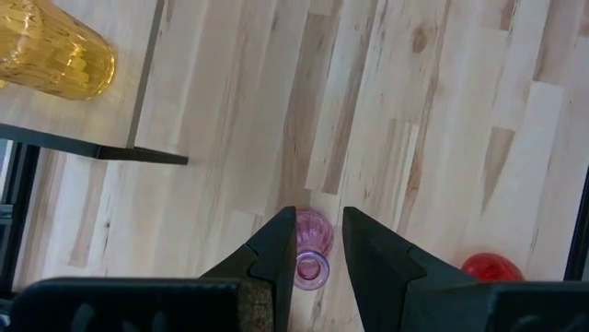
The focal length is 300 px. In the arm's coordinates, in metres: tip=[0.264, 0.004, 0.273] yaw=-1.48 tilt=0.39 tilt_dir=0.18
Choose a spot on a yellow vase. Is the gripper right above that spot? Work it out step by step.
Yellow vase: at (56, 54)
Where the gripper would land: (312, 191)
Offset right in the picture ≈ -0.173 m
Offset up in the picture ≈ 0.097 m
Picture right, in the arm's axes = (cos(yaw), sin(yaw)) = (cos(-1.48), sin(-1.48)) = (0.091, -0.996)
Picture up, in the arm's axes = (-sin(yaw), cos(yaw)) = (0.996, 0.091)
Move = offset right × picture right + offset up × picture up = -0.173 × (0.091, -0.996) + 0.097 × (0.996, 0.091) = (0.081, 0.181) m
New position = tip + move = (0.264, 0.004) + (0.081, 0.181) = (0.345, 0.185) m
Length of the move = √(0.081² + 0.181²) = 0.198 m
Lined up (within 0.02 m)? 0.198 ≥ 0.02, so no
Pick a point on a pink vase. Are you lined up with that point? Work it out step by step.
Pink vase: at (314, 226)
Where the gripper would land: (312, 191)
Offset right in the picture ≈ 0.002 m
Offset up in the picture ≈ -0.045 m
Picture right, in the arm's axes = (cos(yaw), sin(yaw)) = (cos(-1.48), sin(-1.48)) = (0.091, -0.996)
Picture up, in the arm's axes = (-sin(yaw), cos(yaw)) = (0.996, 0.091)
Move = offset right × picture right + offset up × picture up = 0.002 × (0.091, -0.996) + (-0.045) × (0.996, 0.091) = (-0.045, -0.006) m
New position = tip + move = (0.264, 0.004) + (-0.045, -0.006) = (0.219, -0.002) m
Length of the move = √((-0.045)² + (-0.006)²) = 0.045 m
Lined up (within 0.02 m)? 0.045 ≥ 0.02, so no
